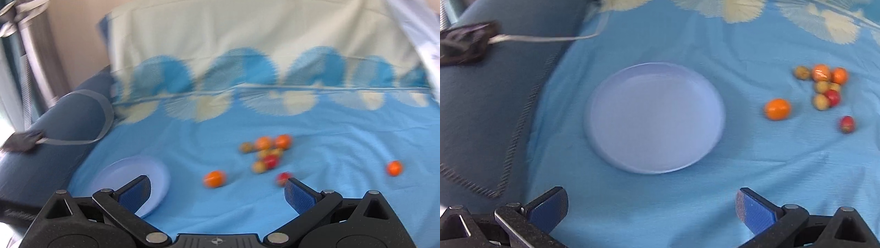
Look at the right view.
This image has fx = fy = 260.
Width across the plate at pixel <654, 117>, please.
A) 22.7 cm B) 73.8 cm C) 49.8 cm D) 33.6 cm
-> A)
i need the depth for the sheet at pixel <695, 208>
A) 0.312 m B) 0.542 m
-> A)
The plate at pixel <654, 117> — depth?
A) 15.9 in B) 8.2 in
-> A)
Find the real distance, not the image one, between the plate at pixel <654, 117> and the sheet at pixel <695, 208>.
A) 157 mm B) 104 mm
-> A)
